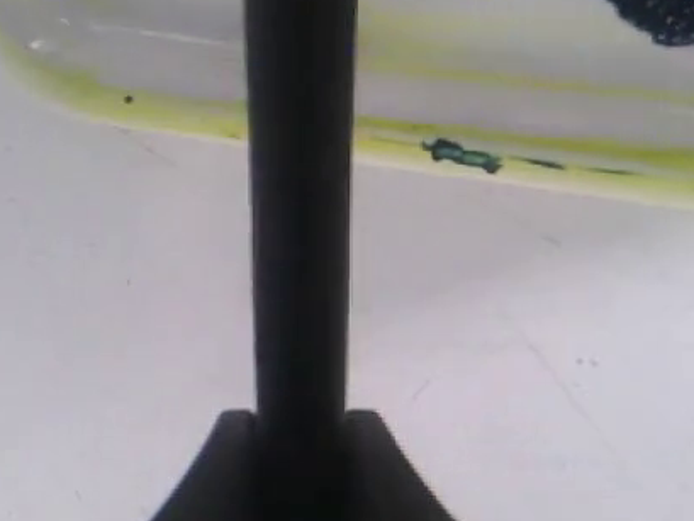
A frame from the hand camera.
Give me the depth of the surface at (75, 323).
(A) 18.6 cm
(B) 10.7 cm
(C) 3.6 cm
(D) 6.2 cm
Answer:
A
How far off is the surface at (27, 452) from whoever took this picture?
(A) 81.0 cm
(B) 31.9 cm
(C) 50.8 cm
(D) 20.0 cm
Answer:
D
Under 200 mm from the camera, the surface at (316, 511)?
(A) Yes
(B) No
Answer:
A
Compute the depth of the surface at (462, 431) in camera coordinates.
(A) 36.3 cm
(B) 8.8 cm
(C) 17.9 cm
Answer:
C
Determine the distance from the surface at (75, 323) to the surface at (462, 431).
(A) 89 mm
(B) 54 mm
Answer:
A
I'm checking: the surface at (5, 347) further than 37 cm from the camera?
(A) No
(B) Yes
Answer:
A
